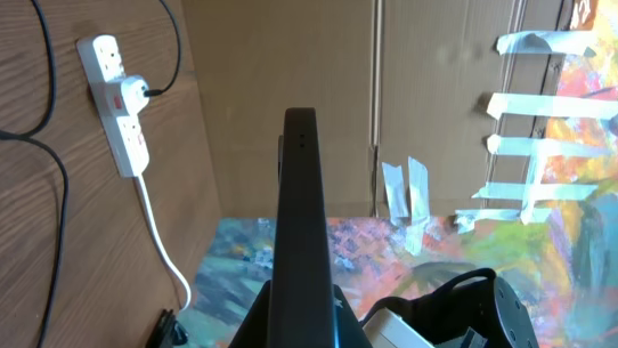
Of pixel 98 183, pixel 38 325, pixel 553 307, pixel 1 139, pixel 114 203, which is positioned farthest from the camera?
pixel 553 307

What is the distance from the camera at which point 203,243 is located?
3.021ft

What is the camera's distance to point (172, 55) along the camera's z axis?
2.525 ft

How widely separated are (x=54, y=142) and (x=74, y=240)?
0.13 m

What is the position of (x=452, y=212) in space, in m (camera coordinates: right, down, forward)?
(0.400, 0.108, 1.036)

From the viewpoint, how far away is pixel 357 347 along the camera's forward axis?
0.204 ft

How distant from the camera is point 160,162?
704 millimetres

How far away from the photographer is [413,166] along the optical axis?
97.7 cm

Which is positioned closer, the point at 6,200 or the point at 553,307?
the point at 6,200

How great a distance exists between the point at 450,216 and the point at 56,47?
969 mm

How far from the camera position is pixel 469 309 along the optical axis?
0.25 m

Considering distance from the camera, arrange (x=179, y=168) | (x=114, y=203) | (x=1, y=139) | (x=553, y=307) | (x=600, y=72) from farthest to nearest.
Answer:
(x=553, y=307), (x=600, y=72), (x=179, y=168), (x=114, y=203), (x=1, y=139)

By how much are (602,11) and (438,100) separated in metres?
0.39

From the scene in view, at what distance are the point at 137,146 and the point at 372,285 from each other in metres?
0.86

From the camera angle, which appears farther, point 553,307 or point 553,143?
point 553,307

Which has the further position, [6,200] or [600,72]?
[600,72]

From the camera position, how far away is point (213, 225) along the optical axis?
99.3cm

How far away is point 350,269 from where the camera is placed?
3.774ft

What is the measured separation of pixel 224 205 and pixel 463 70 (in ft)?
2.35

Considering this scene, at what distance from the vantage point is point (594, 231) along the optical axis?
1.05 meters

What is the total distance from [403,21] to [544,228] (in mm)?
716

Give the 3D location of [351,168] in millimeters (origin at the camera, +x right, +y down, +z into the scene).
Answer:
(114, -15, 989)

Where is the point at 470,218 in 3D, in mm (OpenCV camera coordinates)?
(454, 125, 1043)
